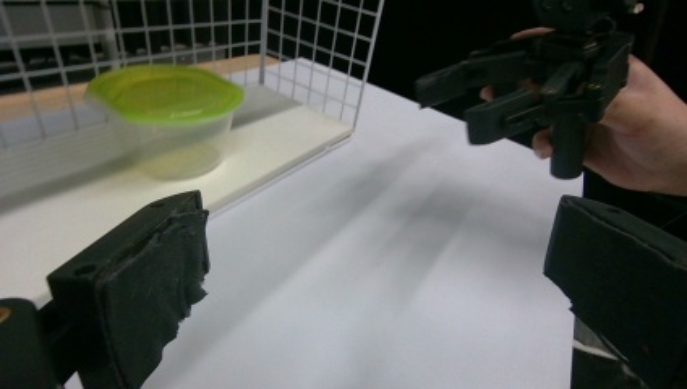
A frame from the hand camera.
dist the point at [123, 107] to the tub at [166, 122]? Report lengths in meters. 0.036
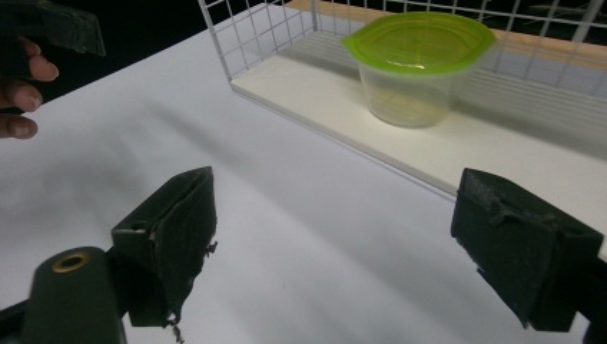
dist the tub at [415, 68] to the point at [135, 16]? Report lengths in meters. 0.600
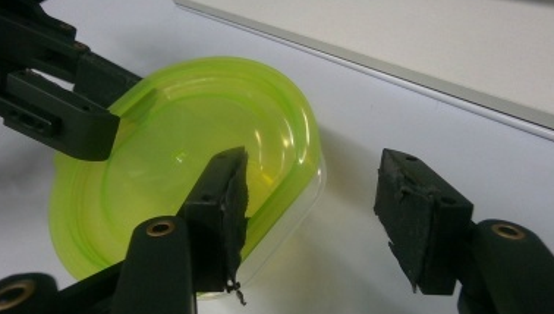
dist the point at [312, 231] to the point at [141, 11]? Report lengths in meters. 0.304
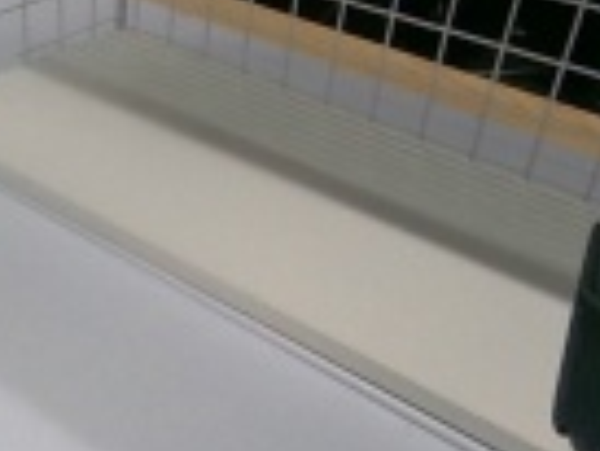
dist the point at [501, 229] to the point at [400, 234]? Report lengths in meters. 0.042
